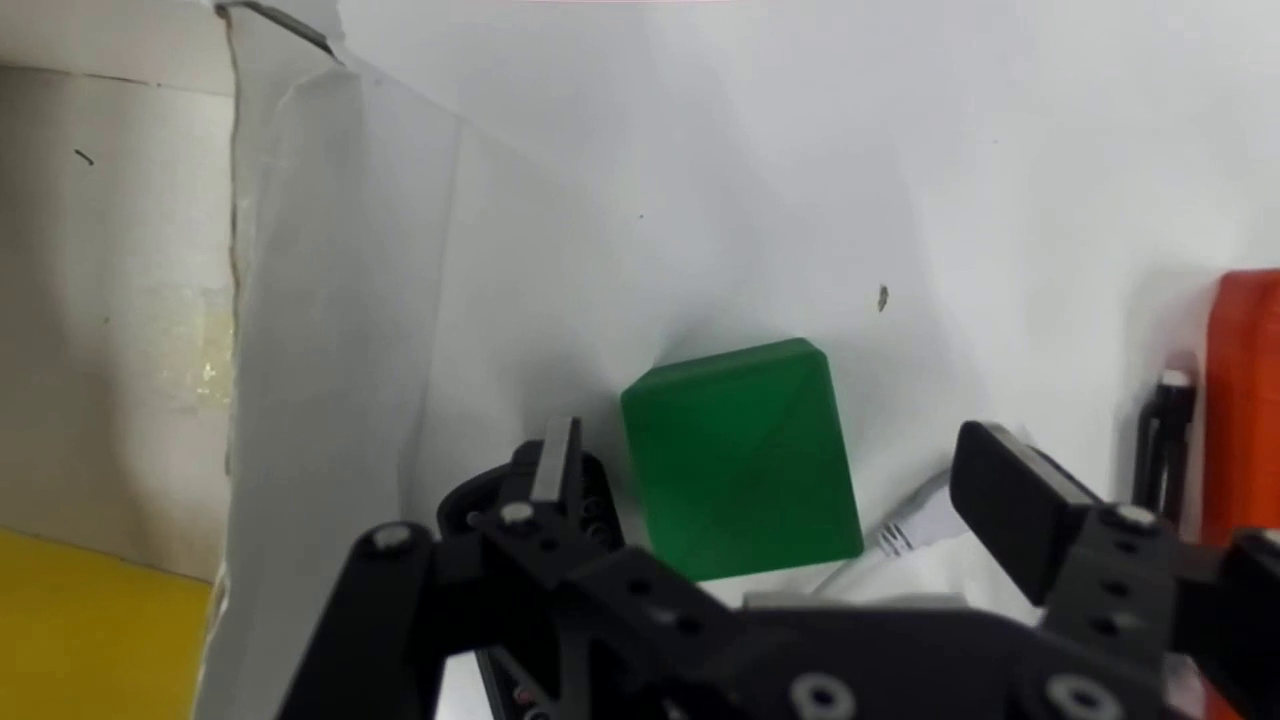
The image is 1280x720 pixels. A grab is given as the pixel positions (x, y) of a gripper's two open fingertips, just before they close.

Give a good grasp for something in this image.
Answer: [[614, 471], [871, 427]]

